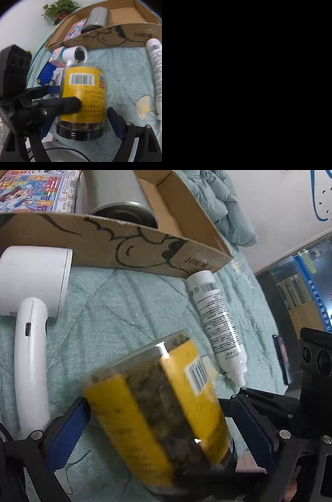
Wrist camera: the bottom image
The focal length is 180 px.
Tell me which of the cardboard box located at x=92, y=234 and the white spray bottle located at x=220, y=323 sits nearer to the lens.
the cardboard box
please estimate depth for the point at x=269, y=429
6.6 cm
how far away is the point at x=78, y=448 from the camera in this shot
10.5 cm
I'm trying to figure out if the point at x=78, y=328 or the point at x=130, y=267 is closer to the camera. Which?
the point at x=78, y=328
